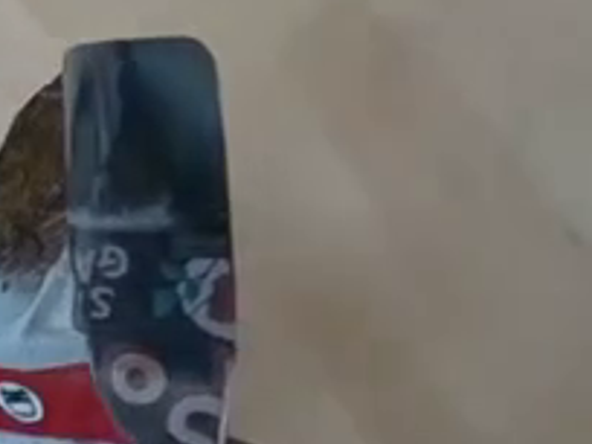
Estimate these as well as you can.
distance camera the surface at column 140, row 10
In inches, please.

~6.8 in

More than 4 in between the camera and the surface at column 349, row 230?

yep

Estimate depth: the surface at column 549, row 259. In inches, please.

~5.7 in

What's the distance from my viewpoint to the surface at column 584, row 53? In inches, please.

~5.8 in

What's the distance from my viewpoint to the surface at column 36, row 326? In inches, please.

~3.8 in

